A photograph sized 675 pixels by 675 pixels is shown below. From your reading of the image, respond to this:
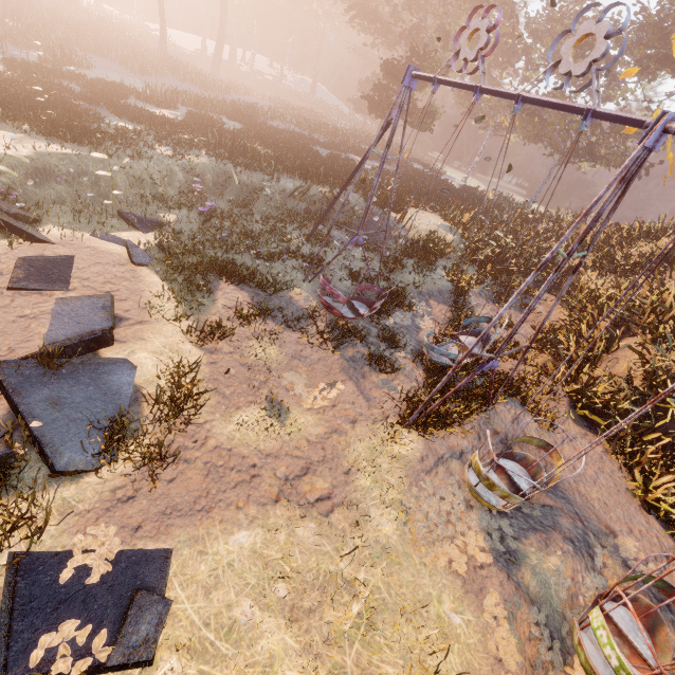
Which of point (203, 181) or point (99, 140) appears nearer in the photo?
point (99, 140)

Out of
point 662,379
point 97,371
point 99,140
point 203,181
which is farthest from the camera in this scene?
point 203,181

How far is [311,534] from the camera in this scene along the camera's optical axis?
5040 millimetres

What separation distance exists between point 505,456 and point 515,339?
22.6 ft

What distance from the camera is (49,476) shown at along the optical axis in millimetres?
4627

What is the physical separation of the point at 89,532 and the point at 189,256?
8.06 metres

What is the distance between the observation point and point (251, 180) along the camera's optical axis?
15.8 m

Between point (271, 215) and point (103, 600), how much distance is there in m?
14.2

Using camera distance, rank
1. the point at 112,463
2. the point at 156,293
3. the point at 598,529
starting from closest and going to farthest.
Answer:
1. the point at 112,463
2. the point at 598,529
3. the point at 156,293

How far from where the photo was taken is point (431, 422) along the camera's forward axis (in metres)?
7.46

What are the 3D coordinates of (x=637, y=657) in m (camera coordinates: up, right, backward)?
(-4.69, 4.40, -4.96)

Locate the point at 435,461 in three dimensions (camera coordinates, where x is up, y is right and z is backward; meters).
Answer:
(-2.49, 1.96, -6.78)

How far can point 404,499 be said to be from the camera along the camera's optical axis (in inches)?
234

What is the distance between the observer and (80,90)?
19.3 meters

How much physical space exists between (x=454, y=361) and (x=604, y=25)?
22.2 ft

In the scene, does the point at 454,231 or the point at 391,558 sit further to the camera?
the point at 454,231

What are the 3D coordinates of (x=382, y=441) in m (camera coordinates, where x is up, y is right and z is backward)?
(-2.10, 0.91, -6.83)

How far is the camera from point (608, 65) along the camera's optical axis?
5.11 metres

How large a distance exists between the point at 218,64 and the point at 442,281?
5777 centimetres

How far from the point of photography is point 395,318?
451 inches

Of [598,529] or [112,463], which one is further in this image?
[598,529]

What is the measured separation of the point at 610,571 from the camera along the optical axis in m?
6.24

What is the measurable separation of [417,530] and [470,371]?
5118mm
